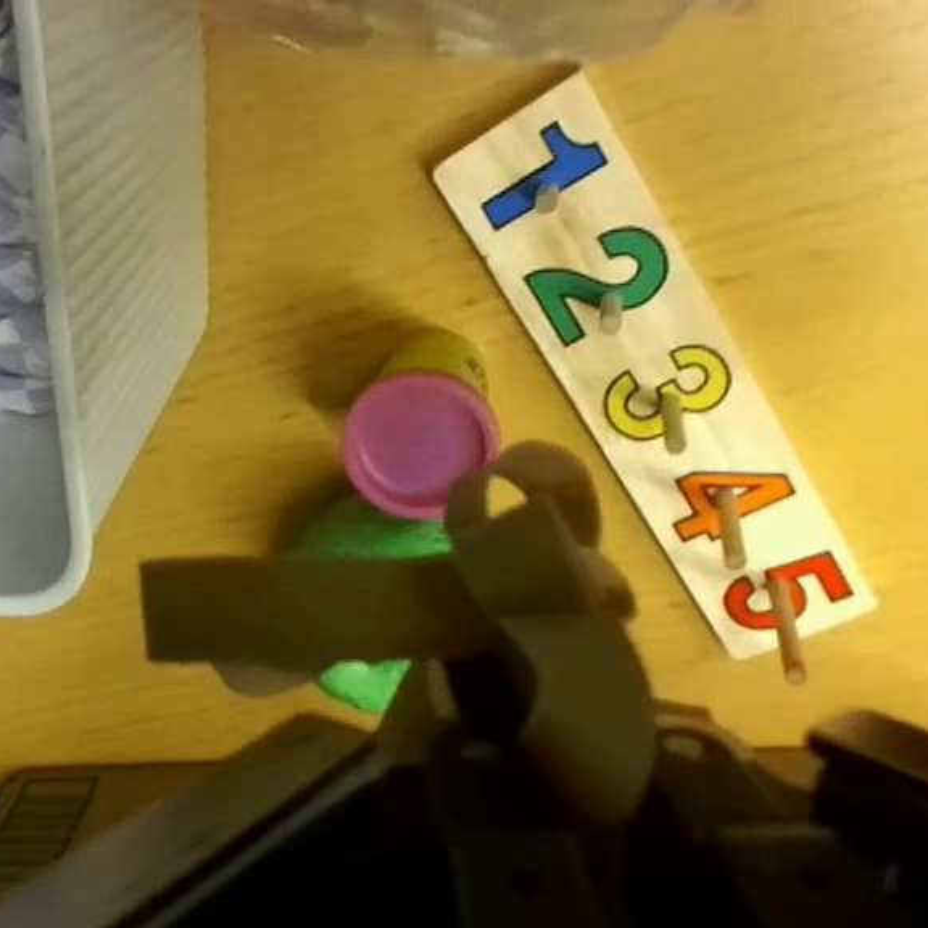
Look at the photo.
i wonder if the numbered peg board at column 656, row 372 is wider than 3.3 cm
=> yes
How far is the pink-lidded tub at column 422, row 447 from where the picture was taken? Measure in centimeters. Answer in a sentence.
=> In camera coordinates, the pink-lidded tub at column 422, row 447 has a depth of 38.2 cm.
